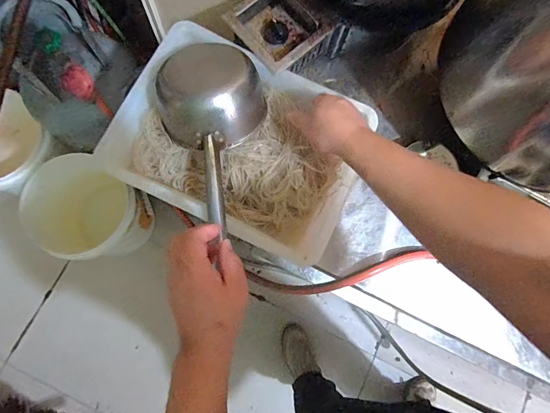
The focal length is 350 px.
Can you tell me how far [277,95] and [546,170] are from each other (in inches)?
17.57

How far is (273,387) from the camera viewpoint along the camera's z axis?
131.6 cm

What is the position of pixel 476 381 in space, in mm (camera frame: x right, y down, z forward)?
(752, 652, 1311)

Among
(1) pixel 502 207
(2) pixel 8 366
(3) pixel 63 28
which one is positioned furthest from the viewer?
(2) pixel 8 366

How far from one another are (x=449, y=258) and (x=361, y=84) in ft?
1.465

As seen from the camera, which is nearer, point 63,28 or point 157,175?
point 157,175

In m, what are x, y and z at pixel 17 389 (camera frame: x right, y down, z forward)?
(-0.884, 0.629, 1.211)

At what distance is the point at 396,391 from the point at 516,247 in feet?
4.110

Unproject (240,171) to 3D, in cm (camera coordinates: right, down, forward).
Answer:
(-5.5, -5.4, 54.9)

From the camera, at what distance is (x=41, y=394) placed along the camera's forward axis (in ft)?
4.008

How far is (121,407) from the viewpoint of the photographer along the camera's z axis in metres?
1.245

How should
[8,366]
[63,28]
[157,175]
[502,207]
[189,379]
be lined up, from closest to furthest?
[502,207], [189,379], [157,175], [63,28], [8,366]

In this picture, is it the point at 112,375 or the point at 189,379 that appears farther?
the point at 112,375

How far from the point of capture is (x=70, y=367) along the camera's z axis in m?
1.248

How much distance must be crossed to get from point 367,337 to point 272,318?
1.224 ft

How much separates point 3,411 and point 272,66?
1439mm

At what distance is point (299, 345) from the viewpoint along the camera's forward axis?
4.210 ft

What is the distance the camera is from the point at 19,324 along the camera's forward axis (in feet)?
4.819

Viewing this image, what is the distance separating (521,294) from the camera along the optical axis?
0.298 metres

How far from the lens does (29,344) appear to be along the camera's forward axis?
1241 millimetres

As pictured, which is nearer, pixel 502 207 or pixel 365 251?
pixel 502 207

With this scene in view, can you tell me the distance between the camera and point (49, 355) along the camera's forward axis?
4.069ft

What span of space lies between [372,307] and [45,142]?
55.51 inches
